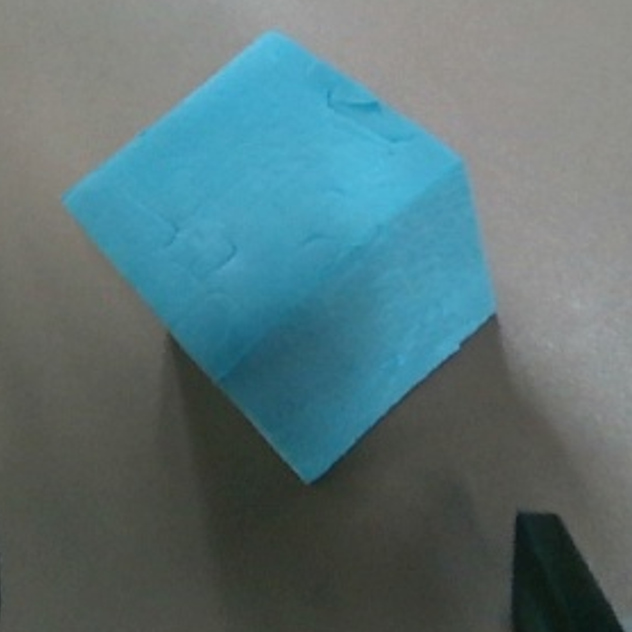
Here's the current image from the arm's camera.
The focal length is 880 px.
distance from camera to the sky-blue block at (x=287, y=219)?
The sky-blue block at (x=287, y=219) appears at a camera distance of 6.5in.
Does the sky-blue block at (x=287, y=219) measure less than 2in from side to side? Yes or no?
No
